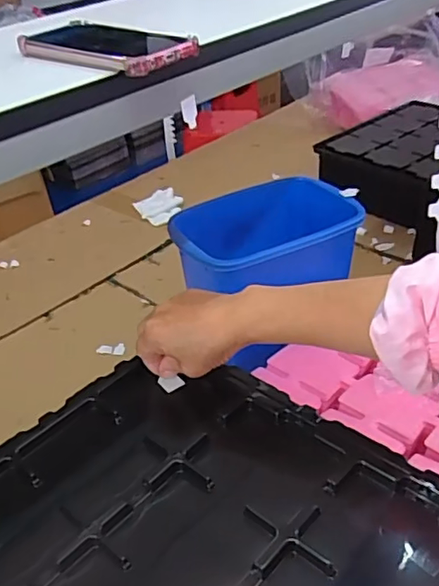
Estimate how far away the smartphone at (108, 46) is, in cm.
49.2
